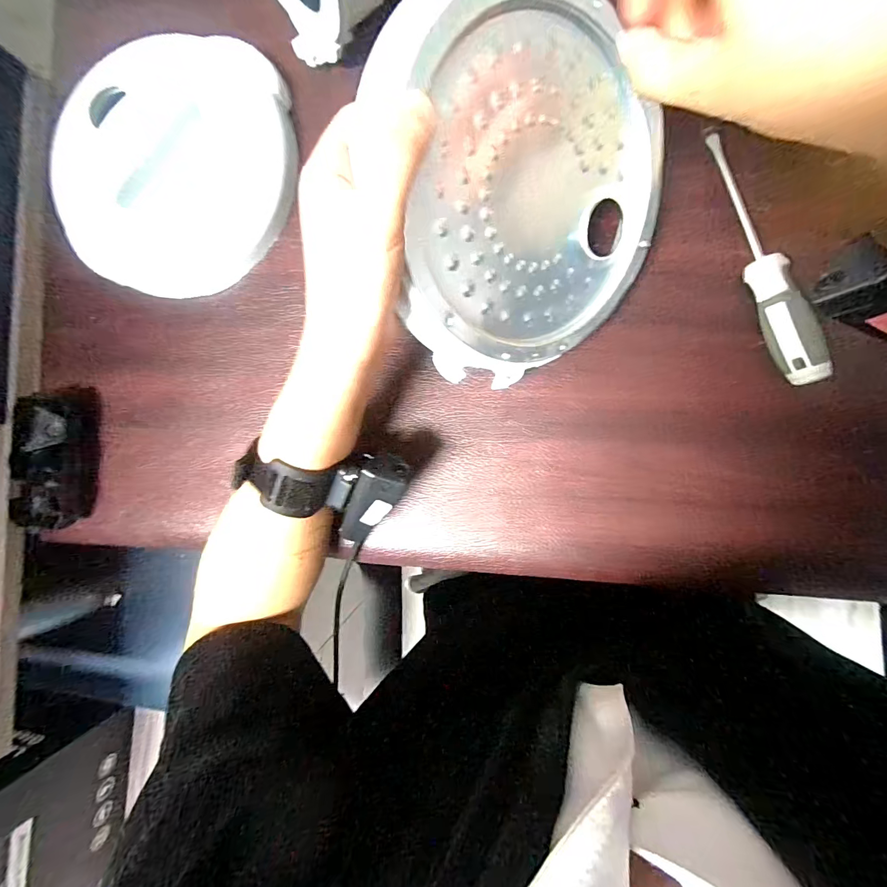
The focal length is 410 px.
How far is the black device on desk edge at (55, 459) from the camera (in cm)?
34.0
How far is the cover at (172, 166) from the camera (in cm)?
32.7
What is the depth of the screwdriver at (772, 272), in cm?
27.5
